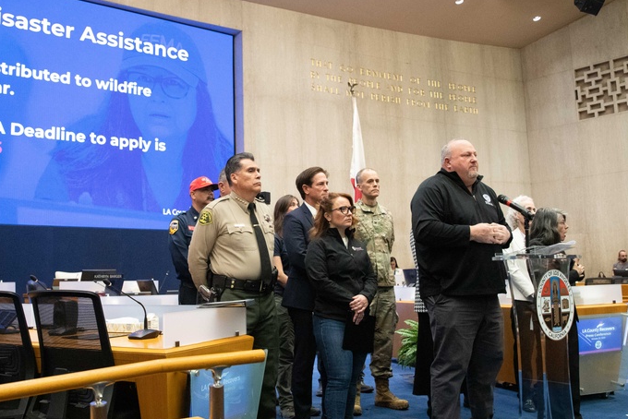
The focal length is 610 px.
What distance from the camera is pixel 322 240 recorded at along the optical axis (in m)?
3.01

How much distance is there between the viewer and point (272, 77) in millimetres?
9980

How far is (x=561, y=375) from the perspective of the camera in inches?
106

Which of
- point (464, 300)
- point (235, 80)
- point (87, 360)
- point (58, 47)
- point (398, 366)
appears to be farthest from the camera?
point (235, 80)

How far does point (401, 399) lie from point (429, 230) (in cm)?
185

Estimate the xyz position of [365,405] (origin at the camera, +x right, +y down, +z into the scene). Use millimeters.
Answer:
(344, 1342, 4250)

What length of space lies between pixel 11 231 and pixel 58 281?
8.09 ft

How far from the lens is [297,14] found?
10.5m

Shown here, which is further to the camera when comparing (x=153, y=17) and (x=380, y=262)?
(x=153, y=17)

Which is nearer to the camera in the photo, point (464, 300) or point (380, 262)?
point (464, 300)

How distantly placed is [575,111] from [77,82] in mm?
9451

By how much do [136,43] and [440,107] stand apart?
6158 millimetres

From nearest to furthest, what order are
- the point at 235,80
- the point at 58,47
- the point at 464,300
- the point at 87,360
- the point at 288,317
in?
the point at 87,360, the point at 464,300, the point at 288,317, the point at 58,47, the point at 235,80

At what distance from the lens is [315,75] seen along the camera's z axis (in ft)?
34.7

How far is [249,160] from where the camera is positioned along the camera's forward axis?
314 centimetres

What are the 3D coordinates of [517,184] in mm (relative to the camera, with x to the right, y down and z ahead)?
(4149, -526, 12958)

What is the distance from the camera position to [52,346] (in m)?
2.36

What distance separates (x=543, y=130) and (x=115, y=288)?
10.6 meters

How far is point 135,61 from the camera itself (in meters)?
8.36

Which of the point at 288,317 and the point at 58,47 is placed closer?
the point at 288,317

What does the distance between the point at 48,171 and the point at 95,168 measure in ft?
2.00

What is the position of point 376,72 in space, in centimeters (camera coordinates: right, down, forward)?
(113, -253, 1137)

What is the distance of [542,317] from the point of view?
2678mm
